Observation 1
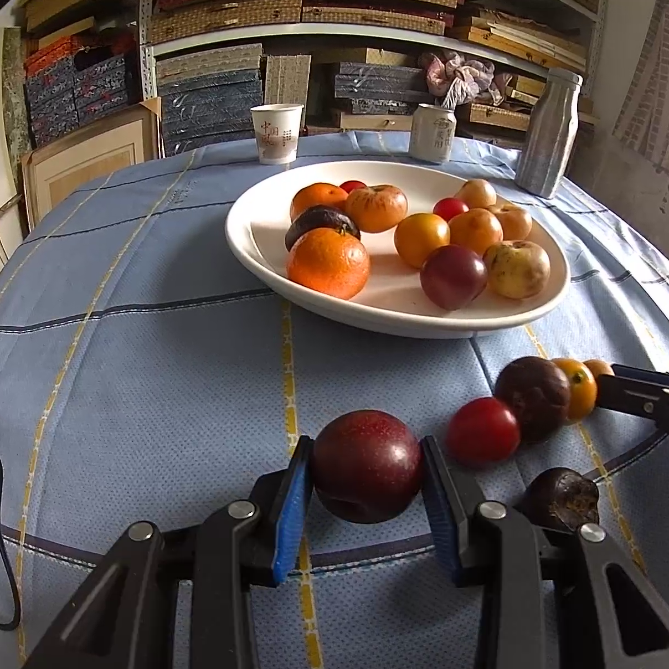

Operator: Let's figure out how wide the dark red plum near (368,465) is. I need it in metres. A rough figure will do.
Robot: 0.04 m
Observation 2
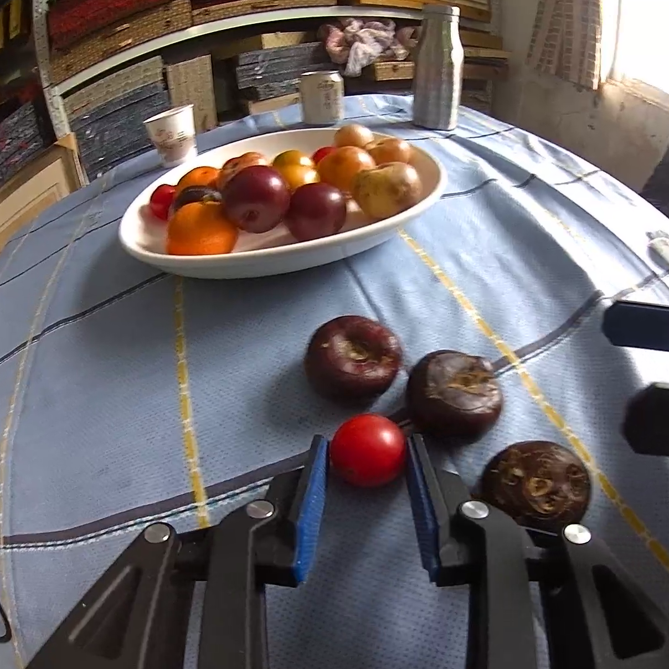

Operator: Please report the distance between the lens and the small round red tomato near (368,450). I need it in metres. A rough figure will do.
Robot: 0.11 m
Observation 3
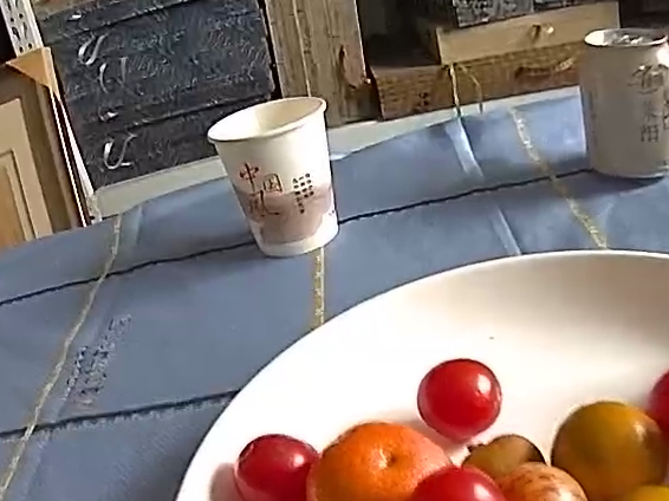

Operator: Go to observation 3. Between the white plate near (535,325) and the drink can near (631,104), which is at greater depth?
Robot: the drink can
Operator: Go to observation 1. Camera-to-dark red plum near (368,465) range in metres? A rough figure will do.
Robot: 0.10 m
